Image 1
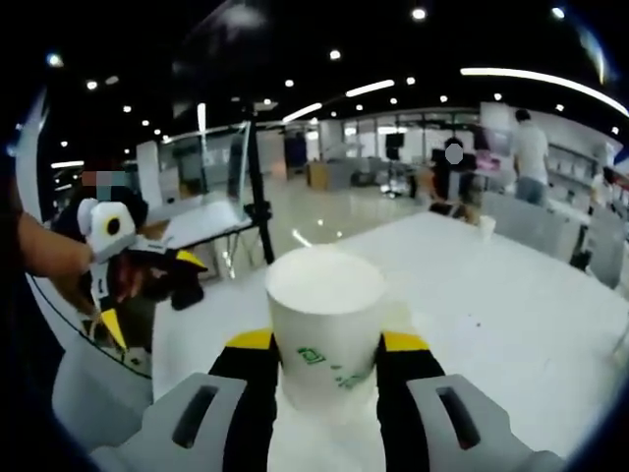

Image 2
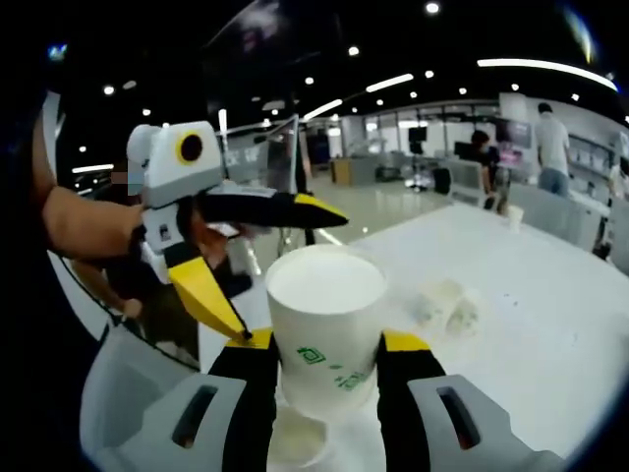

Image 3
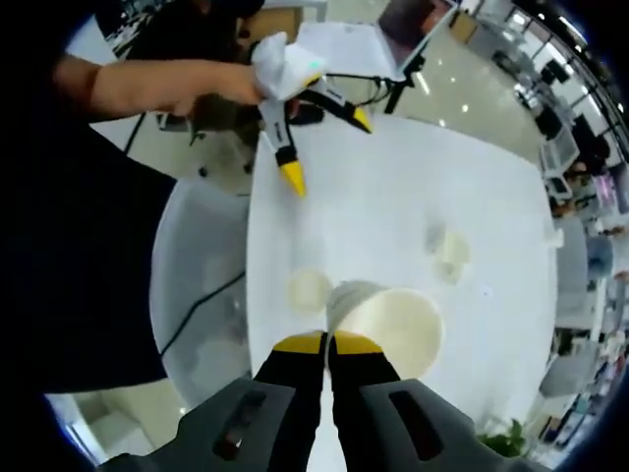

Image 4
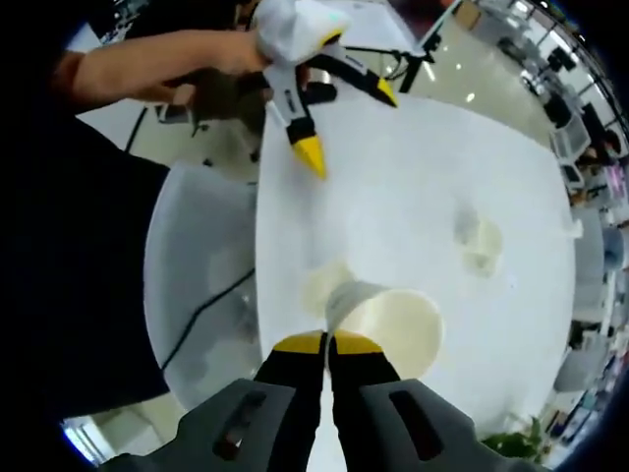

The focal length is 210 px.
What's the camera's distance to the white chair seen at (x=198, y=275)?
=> ~27.7 centimetres.
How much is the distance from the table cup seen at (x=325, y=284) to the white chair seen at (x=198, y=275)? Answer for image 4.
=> ~21.2 centimetres.
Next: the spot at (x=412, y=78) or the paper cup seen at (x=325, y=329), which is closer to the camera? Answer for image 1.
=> The paper cup seen at (x=325, y=329).
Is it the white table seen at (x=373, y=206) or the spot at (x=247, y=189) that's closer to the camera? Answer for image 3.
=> The white table seen at (x=373, y=206).
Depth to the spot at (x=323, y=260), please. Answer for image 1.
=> ~9.5 centimetres.
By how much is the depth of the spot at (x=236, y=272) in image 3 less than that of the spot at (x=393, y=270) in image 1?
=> 11.4 centimetres.
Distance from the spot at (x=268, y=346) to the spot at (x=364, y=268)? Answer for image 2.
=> ~5.6 centimetres.
